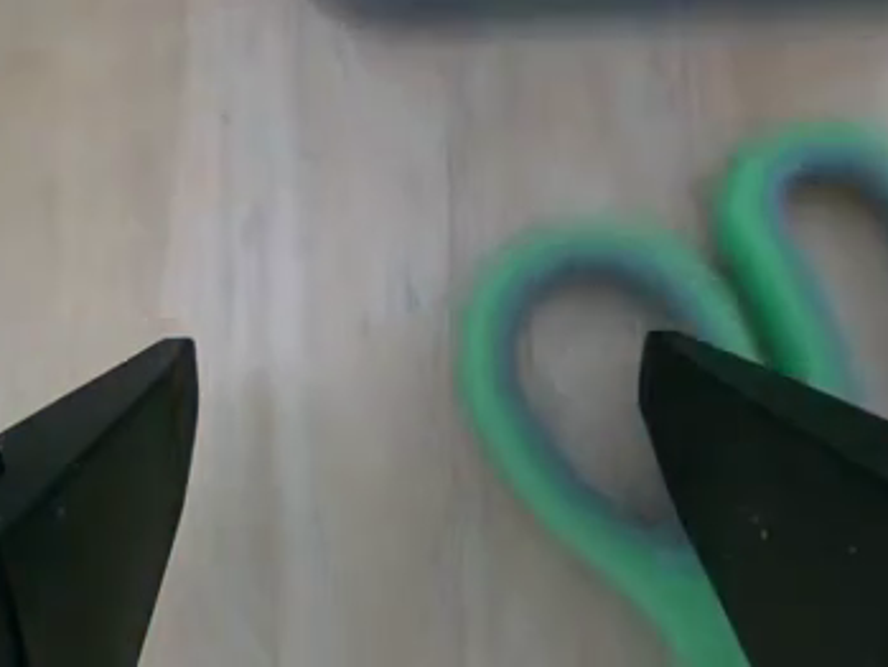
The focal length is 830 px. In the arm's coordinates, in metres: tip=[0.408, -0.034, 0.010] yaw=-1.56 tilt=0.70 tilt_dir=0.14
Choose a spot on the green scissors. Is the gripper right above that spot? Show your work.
Green scissors: pixel (477, 350)
Where the gripper would land: (417, 382)
Gap right in the picture: about 0.010 m
Gap up in the picture: about 0.004 m
Picture right, in the arm's axes = (cos(yaw), sin(yaw)) = (cos(-1.56), sin(-1.56)) = (0.011, -1.000)
Picture up, in the arm's axes = (-sin(yaw), cos(yaw)) = (1.000, 0.011)
Move = gap right * picture right + gap up * picture up = 0.010 * (0.011, -1.000) + 0.004 * (1.000, 0.011) = (0.004, -0.010) m
New position = tip + move = (0.408, -0.034) + (0.004, -0.010) = (0.412, -0.044) m
Distance to move = sqrt(0.004^2 + (-0.010)^2) = 0.011 m
Lined up (within 0.02 m)? 0.011 < 0.02, so yes
